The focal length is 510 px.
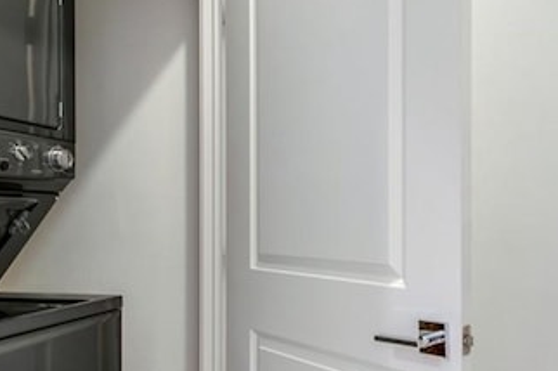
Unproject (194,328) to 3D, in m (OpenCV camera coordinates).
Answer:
(-0.28, 0.51, 1.86)

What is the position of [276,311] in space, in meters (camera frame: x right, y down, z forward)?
(0.00, 0.34, 1.39)

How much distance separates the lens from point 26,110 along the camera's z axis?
1.58m

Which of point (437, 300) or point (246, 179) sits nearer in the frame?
point (437, 300)

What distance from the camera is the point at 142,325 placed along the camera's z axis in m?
1.94

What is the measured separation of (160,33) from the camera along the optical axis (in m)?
1.97

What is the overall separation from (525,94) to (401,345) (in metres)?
0.92

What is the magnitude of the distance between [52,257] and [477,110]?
1623 millimetres

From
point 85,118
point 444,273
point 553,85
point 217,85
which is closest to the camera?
point 444,273

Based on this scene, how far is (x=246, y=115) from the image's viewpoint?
154 centimetres

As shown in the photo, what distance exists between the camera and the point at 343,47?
4.00 feet

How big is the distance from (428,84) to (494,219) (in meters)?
0.68

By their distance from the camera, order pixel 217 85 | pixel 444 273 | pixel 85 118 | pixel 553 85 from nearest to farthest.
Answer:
pixel 444 273 < pixel 553 85 < pixel 217 85 < pixel 85 118

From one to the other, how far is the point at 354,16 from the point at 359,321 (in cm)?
70

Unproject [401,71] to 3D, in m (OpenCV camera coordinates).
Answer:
(0.26, -0.24, 1.08)

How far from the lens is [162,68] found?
6.42 ft

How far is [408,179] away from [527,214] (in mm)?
650

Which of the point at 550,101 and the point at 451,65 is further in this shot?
the point at 550,101

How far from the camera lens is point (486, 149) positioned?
1.53 meters

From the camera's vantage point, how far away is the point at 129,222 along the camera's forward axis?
1982 millimetres

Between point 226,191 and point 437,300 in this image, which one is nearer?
point 437,300

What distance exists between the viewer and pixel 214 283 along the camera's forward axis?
170 centimetres

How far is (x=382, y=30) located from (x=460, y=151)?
34 centimetres
